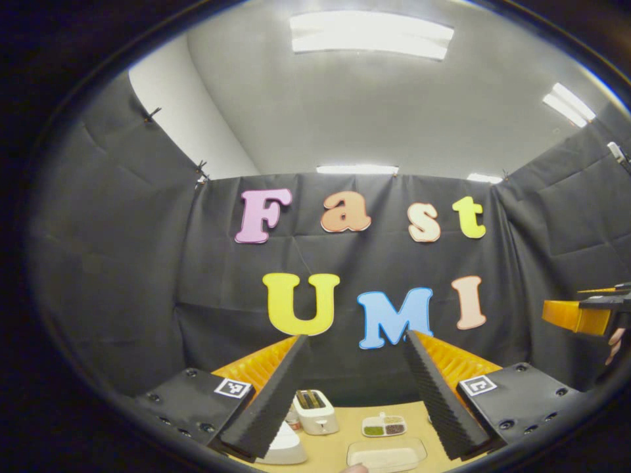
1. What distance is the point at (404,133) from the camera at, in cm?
224.0 cm.
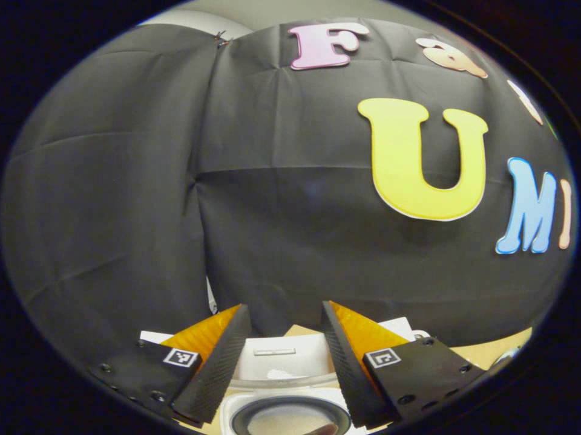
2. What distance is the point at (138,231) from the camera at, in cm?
43.9 cm.
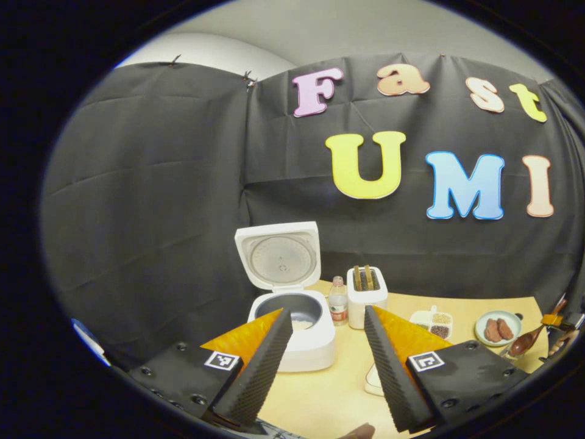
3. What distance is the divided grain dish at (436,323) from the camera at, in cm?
45.4 cm.
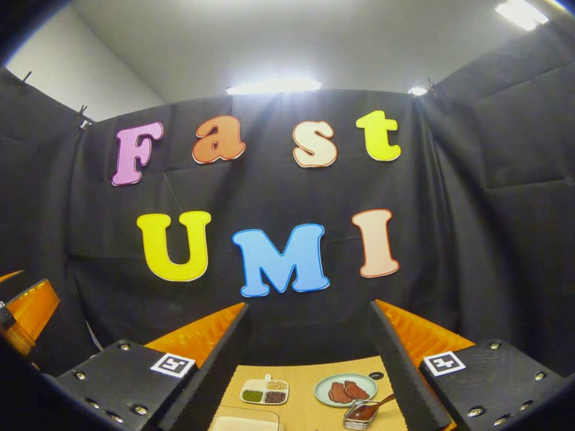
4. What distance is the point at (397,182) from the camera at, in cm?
92.2 cm.
